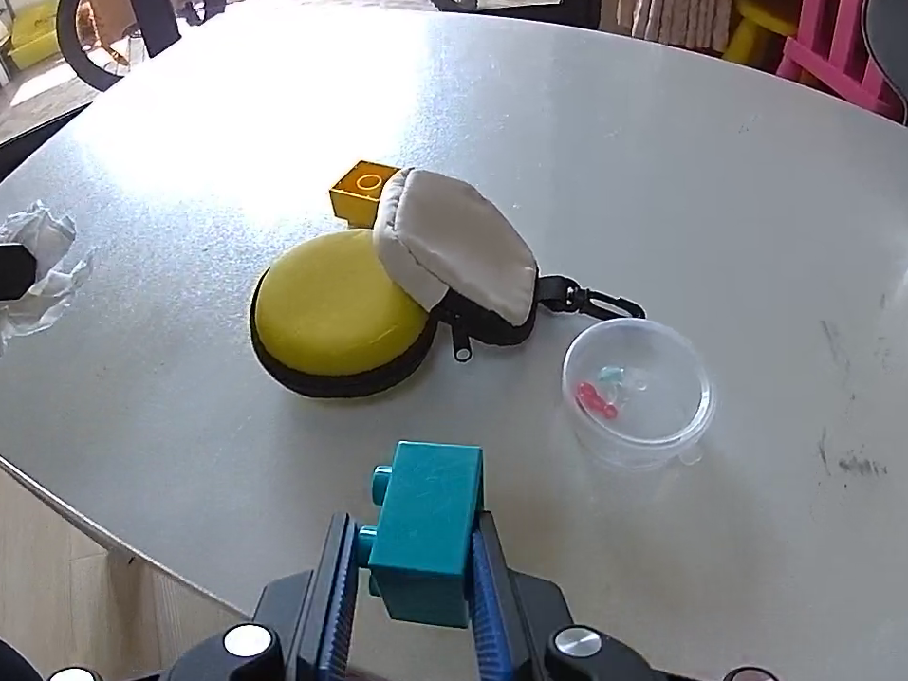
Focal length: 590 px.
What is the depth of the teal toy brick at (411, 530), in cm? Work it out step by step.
Physical size ≈ 1.9 cm
Opposite edges: (377, 526), (470, 538)
Apparent size = sqrt((470 - 377)^2 + (538 - 526)^2) = 94 px
Depth = focal length * physical size / apparent size = 590 * 1.9 / 94 = 11.9 cm
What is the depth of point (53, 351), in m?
0.281
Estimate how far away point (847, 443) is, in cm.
20.3
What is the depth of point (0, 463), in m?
0.247
